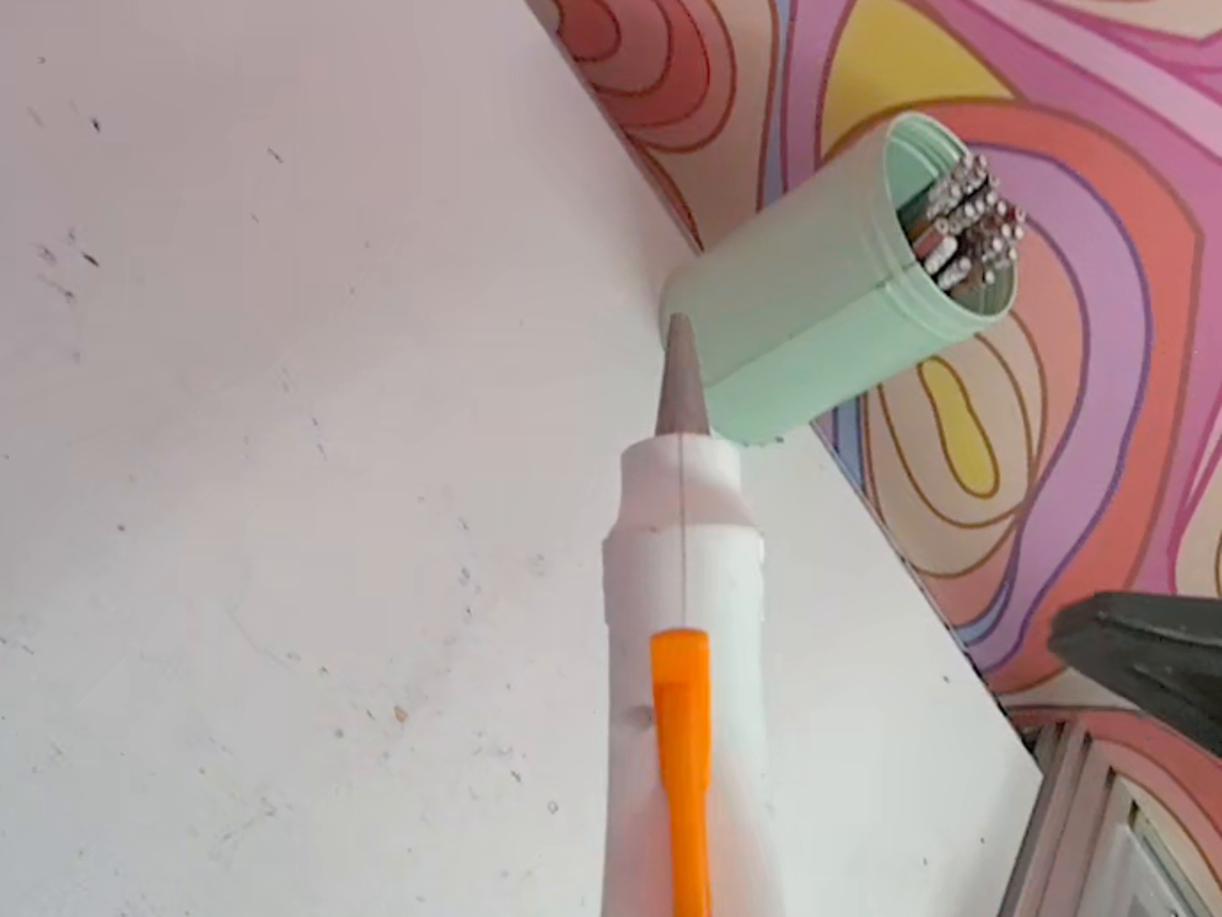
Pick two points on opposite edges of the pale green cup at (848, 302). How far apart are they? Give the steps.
True size ≈ 9.8 cm
Edge pixels: (791, 192), (888, 378)
Size in pixels = √((888 − 791)² + (378 − 192)²) = 210 px
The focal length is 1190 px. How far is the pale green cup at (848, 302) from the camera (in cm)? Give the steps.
Depth = focal length × true size / size in pixels = 1190 × 9.8 / 210 = 55.5 cm
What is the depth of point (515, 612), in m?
0.51
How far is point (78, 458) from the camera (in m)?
0.41
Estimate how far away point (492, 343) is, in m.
0.56
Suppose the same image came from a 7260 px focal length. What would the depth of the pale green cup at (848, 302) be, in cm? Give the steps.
Depth = focal length × true size / size in pixels = 7260 × 9.8 / 210 = 338.8 cm
